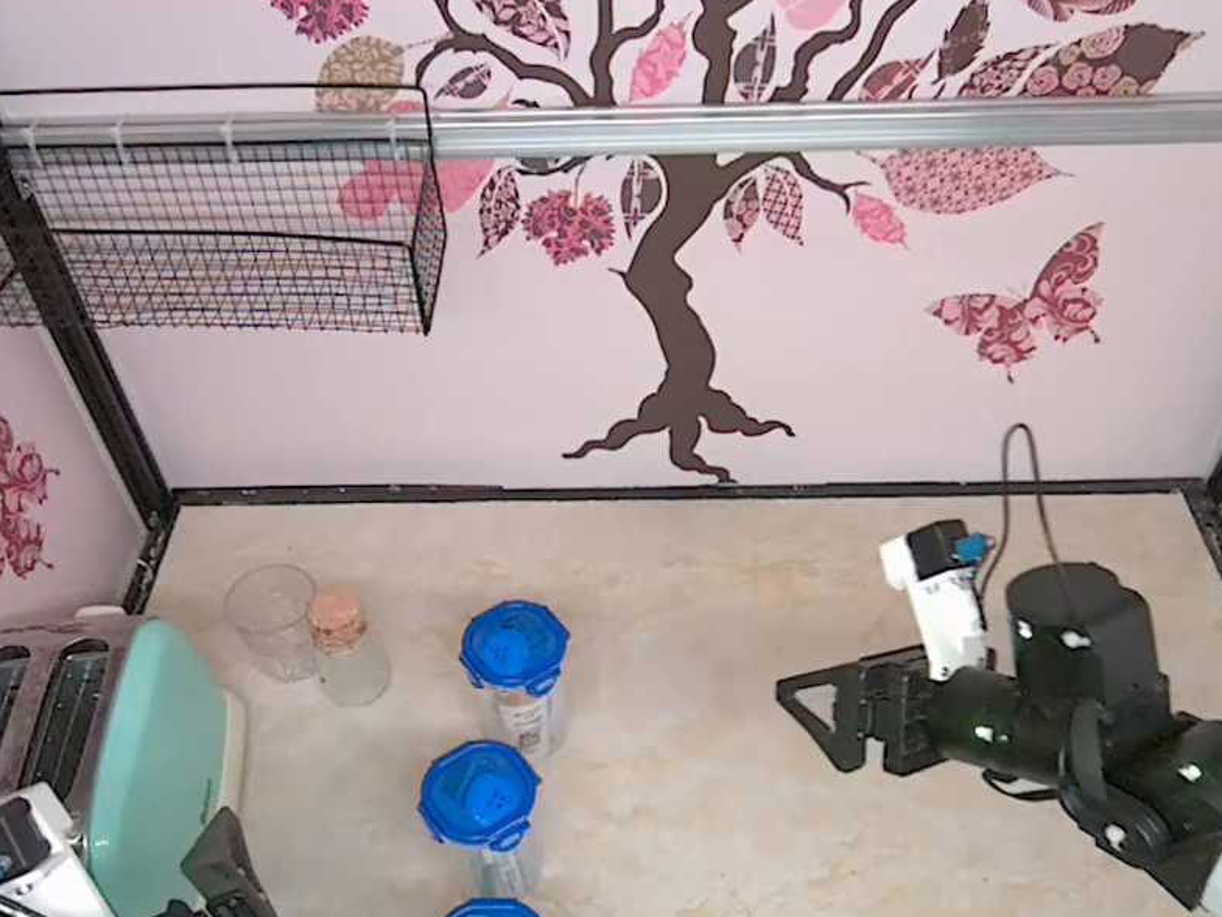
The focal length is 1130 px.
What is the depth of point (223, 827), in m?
0.601
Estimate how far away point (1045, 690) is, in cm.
59.3
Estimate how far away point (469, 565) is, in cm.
118.3
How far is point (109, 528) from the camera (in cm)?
120.7
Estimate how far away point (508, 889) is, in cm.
90.7
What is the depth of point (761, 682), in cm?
108.8
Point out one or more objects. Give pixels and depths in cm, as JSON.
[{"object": "clear glass tumbler", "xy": [271, 606], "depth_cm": 108.8}, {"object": "far blue lid container", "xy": [519, 653], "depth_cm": 92.7}, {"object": "small bottle cork lid", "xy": [338, 620], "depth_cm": 99.3}]
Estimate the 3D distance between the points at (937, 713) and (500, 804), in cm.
33.8
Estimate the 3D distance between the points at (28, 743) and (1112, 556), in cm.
101.6
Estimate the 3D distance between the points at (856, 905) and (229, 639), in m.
0.602
